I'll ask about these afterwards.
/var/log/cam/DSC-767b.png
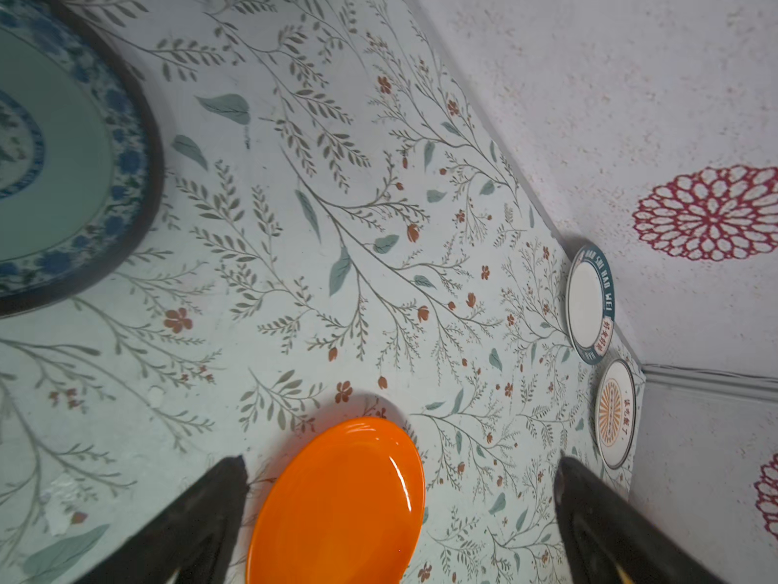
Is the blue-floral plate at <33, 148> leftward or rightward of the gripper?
Left
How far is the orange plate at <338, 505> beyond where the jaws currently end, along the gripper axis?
9.8 centimetres
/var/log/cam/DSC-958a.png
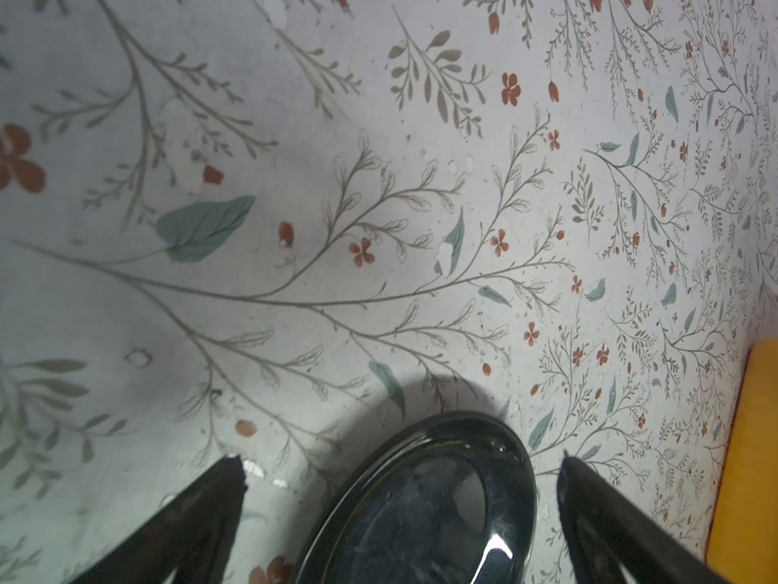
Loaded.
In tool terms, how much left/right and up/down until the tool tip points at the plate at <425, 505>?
Right by 1.4 centimetres, down by 7.7 centimetres
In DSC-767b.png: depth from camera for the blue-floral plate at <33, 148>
16.4 centimetres
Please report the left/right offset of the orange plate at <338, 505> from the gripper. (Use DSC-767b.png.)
Left by 4.5 centimetres
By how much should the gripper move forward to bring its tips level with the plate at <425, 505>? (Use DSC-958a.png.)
3.9 centimetres
